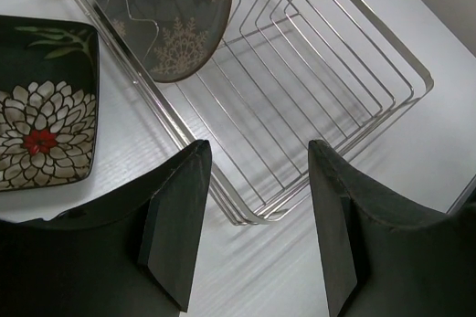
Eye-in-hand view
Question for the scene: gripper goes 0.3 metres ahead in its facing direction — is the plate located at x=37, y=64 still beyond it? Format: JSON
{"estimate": false}
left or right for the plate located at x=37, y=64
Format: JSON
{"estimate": "left"}
